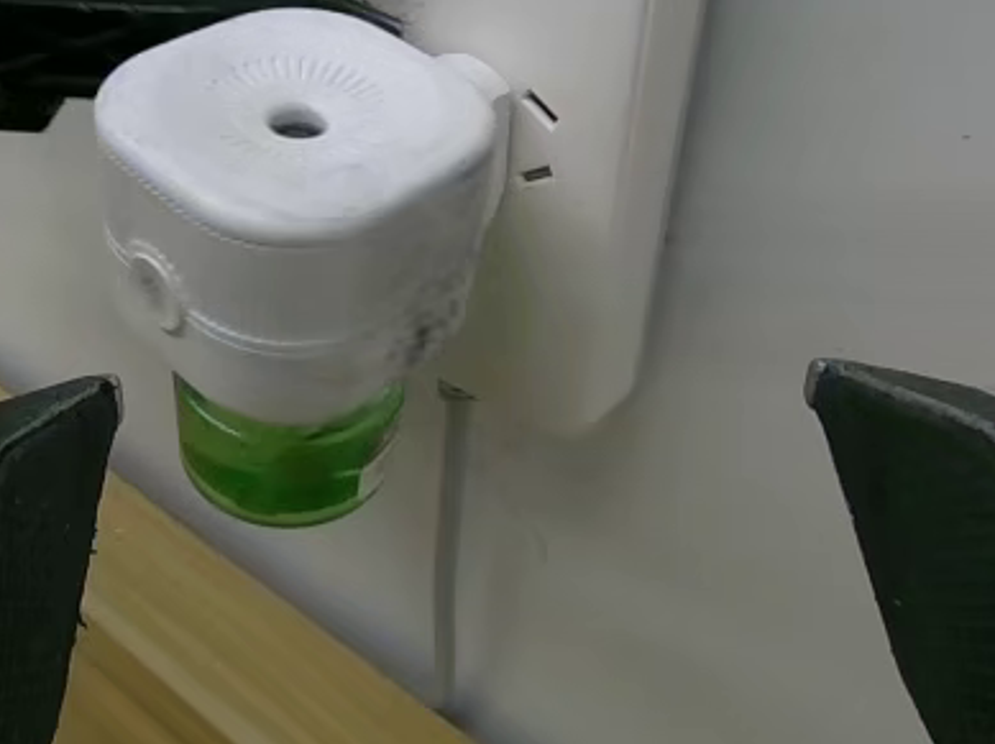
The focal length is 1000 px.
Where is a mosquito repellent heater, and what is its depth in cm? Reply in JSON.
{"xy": [292, 210], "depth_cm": 11.9}
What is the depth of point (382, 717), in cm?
35.8
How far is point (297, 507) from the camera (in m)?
0.17
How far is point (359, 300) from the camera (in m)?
0.13
